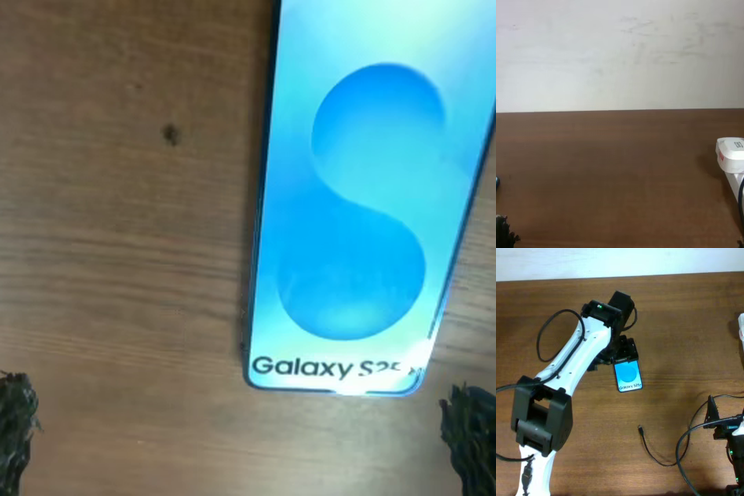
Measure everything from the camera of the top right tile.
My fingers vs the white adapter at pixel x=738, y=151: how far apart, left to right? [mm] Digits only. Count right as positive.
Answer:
+146
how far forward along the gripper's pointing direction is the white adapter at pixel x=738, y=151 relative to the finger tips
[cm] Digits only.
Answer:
24
